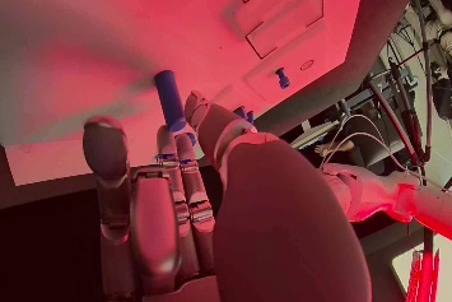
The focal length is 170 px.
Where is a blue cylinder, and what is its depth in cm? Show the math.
Pixel: (164, 82)
Edge pixels: (162, 72), (178, 130)
Size in pixels = sqrt((178 - 162)^2 + (130 - 72)^2) = 60 px
Real size: about 4.1 cm
Distance from the camera = focal length * real size / size in pixels = 170 * 4.1 / 60 = 11.6 cm
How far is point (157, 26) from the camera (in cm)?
9.1
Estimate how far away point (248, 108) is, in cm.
27.4
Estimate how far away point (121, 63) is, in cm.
9.9
